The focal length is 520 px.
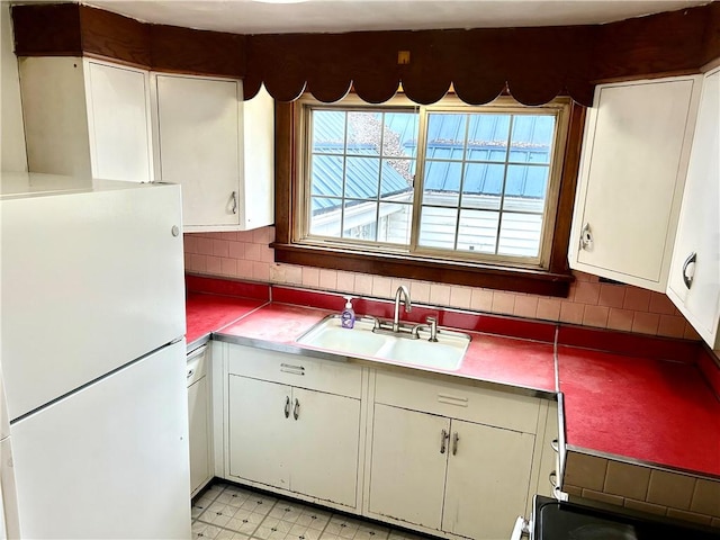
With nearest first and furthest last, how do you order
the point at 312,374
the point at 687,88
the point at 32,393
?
the point at 32,393, the point at 687,88, the point at 312,374

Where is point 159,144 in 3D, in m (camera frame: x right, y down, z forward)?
(-0.89, -0.56, 2.33)

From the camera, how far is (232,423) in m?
2.50

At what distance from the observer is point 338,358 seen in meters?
2.21

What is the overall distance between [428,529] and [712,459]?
119cm

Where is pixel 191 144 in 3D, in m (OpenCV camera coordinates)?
(-0.76, -0.57, 2.38)

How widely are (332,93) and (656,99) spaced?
124cm

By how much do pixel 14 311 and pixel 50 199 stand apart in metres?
0.26

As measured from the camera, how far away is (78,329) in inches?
52.2

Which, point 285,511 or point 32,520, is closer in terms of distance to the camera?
point 32,520

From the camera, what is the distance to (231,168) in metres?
2.45

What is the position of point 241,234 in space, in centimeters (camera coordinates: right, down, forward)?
(-65, -19, 288)

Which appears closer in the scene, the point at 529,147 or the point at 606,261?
the point at 606,261

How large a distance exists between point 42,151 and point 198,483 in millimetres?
1600

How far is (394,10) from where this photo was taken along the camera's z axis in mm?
1861

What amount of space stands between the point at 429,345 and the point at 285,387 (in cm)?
71

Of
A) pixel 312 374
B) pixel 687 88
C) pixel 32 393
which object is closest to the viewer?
pixel 32 393

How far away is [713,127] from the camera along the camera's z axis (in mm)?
1455

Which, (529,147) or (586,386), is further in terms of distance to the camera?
(529,147)

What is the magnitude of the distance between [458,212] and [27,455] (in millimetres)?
1974

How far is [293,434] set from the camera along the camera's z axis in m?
2.40

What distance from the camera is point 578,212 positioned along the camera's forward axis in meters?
2.07

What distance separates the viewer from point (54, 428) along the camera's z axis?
1292 millimetres
